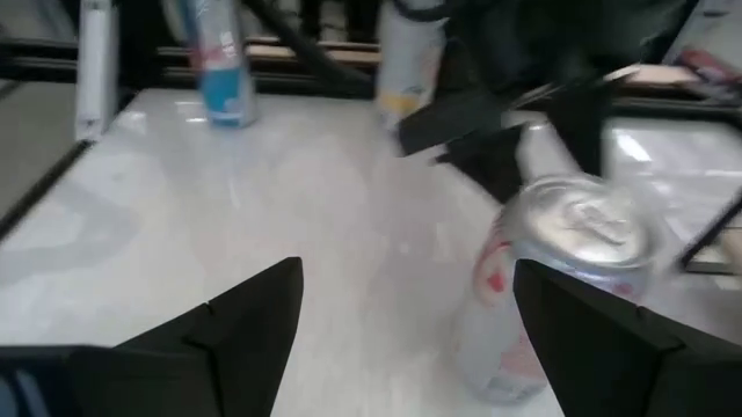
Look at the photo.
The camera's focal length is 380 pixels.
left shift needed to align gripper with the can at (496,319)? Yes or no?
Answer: no
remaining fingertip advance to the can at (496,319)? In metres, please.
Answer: That'd be 0.046 m.
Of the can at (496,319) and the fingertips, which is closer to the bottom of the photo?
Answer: The can at (496,319) is closer to the bottom edge than the fingertips.
